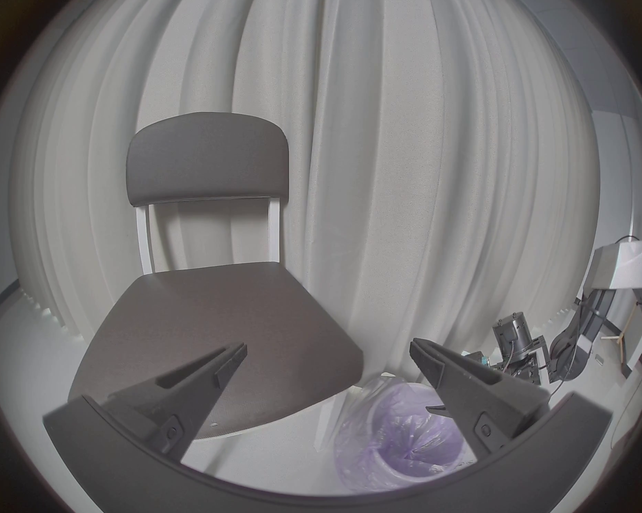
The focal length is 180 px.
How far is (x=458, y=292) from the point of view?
0.380 metres

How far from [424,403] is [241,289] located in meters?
0.493

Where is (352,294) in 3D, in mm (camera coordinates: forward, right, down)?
(448, 80, 99)

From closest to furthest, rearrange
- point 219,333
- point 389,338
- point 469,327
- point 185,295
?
1. point 219,333
2. point 185,295
3. point 389,338
4. point 469,327

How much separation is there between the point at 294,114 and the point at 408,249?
39.7 centimetres

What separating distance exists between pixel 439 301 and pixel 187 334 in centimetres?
53.3

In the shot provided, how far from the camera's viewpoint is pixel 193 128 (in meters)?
0.283

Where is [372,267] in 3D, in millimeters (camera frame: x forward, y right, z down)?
(415, 123, 27)

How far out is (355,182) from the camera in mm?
330

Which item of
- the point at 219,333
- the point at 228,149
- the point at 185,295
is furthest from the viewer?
the point at 228,149

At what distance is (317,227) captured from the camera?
12.48 inches

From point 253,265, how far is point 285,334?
0.837ft

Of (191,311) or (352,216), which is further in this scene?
(352,216)

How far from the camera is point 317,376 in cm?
16.6

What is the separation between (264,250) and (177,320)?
0.328 meters

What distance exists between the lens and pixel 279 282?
1.156ft

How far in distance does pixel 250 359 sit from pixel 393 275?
333mm

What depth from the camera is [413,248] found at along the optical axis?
35.0cm

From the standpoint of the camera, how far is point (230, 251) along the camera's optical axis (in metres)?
0.484

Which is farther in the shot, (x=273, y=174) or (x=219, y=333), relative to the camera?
(x=273, y=174)

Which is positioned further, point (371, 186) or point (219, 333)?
point (371, 186)

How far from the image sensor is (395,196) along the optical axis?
34.8cm

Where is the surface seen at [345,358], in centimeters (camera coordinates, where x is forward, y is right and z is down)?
(19.1, 2.8, 12.0)
